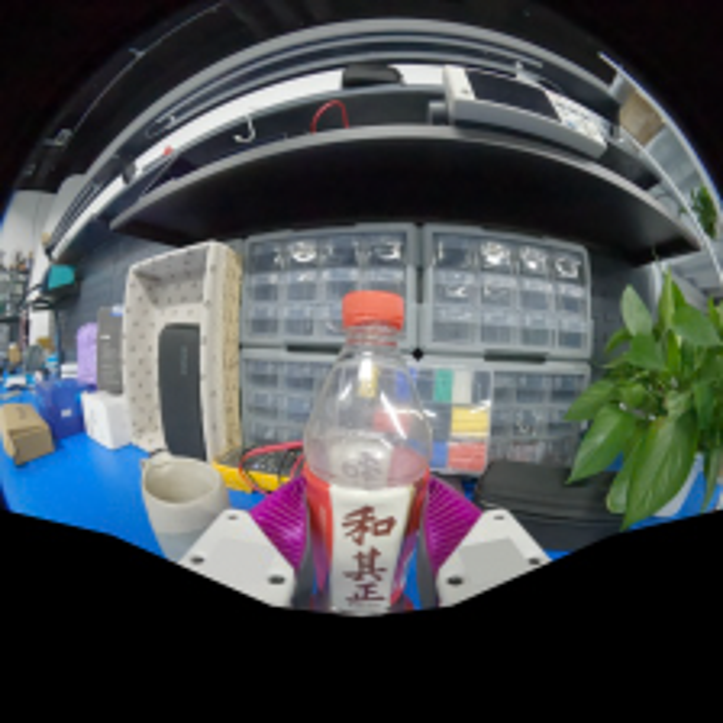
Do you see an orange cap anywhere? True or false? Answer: true
